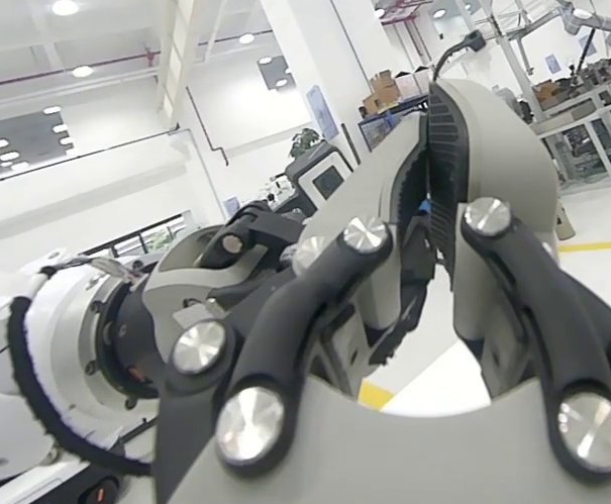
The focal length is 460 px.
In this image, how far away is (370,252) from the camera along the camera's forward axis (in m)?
0.09

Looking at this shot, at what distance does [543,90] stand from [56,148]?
6628 millimetres

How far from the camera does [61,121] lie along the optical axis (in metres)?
7.23

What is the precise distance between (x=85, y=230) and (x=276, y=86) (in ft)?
10.36

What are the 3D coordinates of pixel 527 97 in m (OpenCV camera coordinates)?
(2.223, -1.495, 4.037)

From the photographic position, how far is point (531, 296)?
2.97 inches

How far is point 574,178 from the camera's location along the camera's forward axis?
390.1cm

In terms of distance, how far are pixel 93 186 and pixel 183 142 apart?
1234 mm

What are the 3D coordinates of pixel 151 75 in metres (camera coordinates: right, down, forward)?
(-2.410, -2.814, 7.452)

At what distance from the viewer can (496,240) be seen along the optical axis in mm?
83

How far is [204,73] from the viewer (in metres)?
7.05

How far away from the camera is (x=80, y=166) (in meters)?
7.21

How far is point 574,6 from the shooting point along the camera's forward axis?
10.203ft

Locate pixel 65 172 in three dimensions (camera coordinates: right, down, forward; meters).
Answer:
(-3.178, -1.223, 7.166)

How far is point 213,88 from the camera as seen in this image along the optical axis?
23.188 feet
